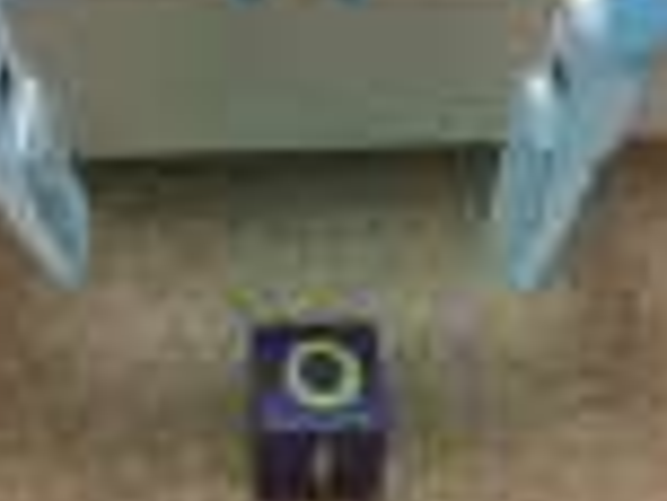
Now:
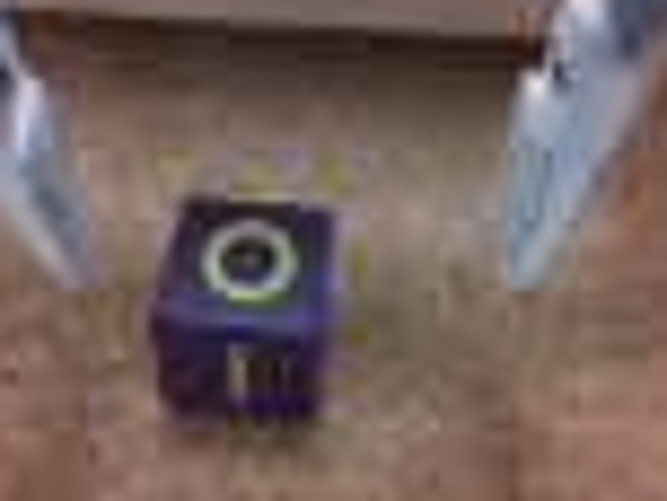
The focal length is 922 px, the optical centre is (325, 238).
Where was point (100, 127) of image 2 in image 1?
[138, 256]
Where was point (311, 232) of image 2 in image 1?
[364, 344]
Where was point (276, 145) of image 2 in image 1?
[290, 256]
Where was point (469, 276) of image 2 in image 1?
[470, 354]
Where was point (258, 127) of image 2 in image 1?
[271, 242]
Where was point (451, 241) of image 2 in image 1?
[450, 326]
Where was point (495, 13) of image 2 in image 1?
[453, 128]
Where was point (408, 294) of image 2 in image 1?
[425, 376]
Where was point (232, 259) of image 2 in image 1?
[308, 374]
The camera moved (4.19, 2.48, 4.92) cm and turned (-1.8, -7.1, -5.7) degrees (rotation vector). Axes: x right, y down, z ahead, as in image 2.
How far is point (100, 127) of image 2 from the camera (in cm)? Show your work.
In image 1: (138, 256)
Lens distortion: small
Without the rotation = (138, 256) rotated by (1.8, 7.1, 5.7) degrees = (255, 214)
Shift in x = 255 - 100 = 155 px
Pixels from centre = 255 - 325 = -70 px
Depth = (focal length × move right - pixels from centre × move ahead) / shift = (922 × 4.19 - (-70) × 4.92) / 155 = (3863.18 - (-344.4)) / 155 = 4207.58 / 155 = 27.1 cm
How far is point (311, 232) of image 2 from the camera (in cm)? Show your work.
In image 1: (364, 344)
Lens distortion: small
Without the rotation = (364, 344) rotated by (1.8, 7.1, 5.7) degrees = (470, 325)
Shift in x = 470 - 311 = 159 px
Pixels from centre = 470 - 325 = 145 px
Depth = (focal length × move right - pixels from centre × move ahead) / shift = (922 × 4.19 - 145 × 4.92) / 159 = (3863.18 - 713.4) / 159 = 3149.78 / 159 = 19.8 cm
